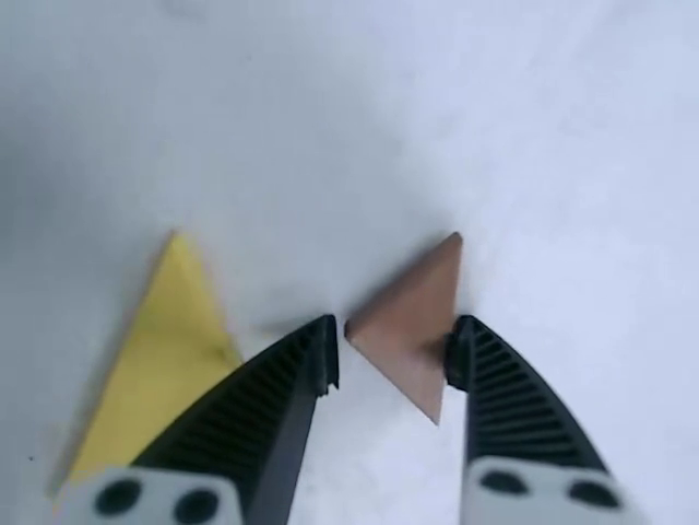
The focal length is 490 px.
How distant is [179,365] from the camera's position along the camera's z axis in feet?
0.38

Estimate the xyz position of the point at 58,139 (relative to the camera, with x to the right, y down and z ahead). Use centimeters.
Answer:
(-6.0, -2.4, 9.8)

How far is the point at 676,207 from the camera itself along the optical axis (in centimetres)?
10.7

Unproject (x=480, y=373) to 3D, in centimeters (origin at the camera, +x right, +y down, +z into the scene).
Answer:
(2.4, 2.3, 10.1)

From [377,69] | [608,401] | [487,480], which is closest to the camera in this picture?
[487,480]

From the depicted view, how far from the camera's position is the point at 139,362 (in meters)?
0.11

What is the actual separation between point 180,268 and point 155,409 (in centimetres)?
3.7

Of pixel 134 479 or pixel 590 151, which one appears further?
pixel 590 151

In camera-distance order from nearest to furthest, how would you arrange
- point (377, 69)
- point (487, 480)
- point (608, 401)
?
point (487, 480) < point (377, 69) < point (608, 401)

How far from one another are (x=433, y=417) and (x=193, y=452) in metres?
0.06

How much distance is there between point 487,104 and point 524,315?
0.157 ft

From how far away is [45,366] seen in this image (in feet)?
0.38

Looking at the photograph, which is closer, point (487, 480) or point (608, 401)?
point (487, 480)

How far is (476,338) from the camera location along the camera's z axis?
110 mm

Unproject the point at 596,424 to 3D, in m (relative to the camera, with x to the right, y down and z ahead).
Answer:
(0.059, 0.040, 0.124)

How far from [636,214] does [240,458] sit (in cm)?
9.3

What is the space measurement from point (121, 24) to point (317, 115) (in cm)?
4.0

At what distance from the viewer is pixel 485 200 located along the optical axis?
0.10 m

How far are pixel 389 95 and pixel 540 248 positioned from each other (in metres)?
0.05

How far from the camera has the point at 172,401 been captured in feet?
0.39

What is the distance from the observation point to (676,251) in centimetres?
11.0

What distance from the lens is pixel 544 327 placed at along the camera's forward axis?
115mm

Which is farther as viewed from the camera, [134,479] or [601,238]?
[601,238]
